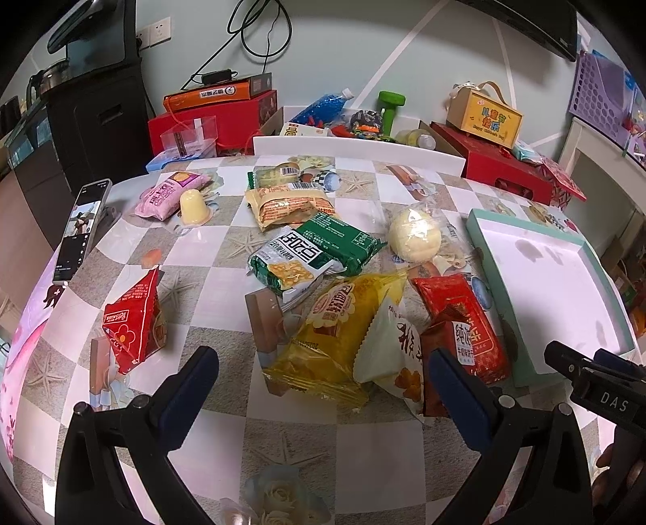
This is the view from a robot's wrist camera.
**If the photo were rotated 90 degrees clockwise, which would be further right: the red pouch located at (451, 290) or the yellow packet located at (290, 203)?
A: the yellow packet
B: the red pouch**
A

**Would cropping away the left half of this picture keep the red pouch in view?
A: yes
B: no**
A

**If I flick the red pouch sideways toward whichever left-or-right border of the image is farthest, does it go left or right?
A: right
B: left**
B

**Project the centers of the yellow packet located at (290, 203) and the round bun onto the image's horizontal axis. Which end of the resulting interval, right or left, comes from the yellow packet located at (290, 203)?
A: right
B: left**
B

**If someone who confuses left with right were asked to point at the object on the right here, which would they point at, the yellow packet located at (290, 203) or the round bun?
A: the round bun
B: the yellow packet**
B

